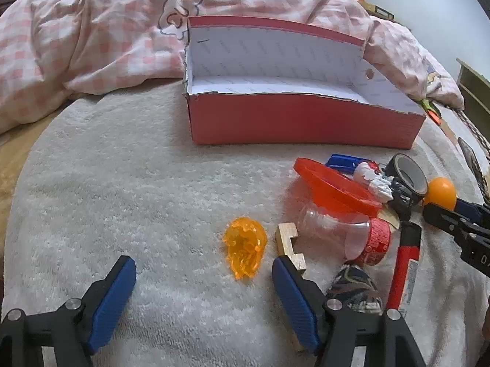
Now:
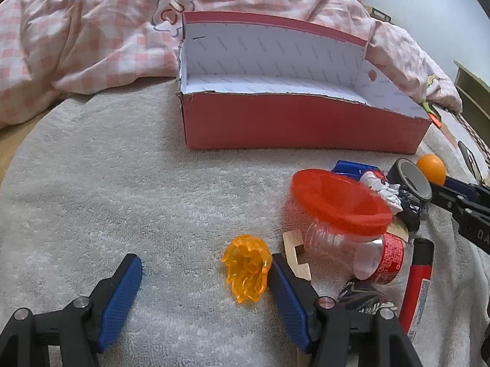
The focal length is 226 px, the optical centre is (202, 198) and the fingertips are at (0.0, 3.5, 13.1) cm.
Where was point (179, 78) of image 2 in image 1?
[185, 80]
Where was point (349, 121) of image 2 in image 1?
[344, 118]
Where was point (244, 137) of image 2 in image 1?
[245, 134]
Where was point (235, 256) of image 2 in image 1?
[235, 237]
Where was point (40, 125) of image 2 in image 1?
[55, 123]
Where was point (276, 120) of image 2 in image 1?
[274, 117]
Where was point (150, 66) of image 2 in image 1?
[158, 68]
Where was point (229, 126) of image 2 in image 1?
[232, 123]
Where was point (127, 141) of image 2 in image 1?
[138, 137]
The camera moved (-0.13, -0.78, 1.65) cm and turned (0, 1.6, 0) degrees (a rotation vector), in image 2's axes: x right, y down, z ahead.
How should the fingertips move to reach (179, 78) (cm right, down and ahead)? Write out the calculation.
Match in image 1: (185, 80)
Lens distortion: too large to triangulate
Depth ≈ 15.1 cm
Right of the camera ≈ -1.8 cm
Down from the camera ≈ -9.0 cm
Offset = (right, down, depth) - fingertips = (-1.8, -9.0, 15.1) - (0.0, 3.5, 13.1) = (-1.8, -12.5, 2.0) cm
Would closing now pinch that exact spot? no
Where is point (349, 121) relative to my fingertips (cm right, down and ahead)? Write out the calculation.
Match in image 1: (344, 118)
Lens distortion: too large to triangulate
Depth ≈ 15.1 cm
Right of the camera ≈ 12.2 cm
Down from the camera ≈ -6.4 cm
Offset = (right, down, depth) - fingertips = (12.2, -6.4, 15.1) - (0.0, 3.5, 13.1) = (12.2, -9.9, 2.0) cm
Would closing now pinch that exact spot? no
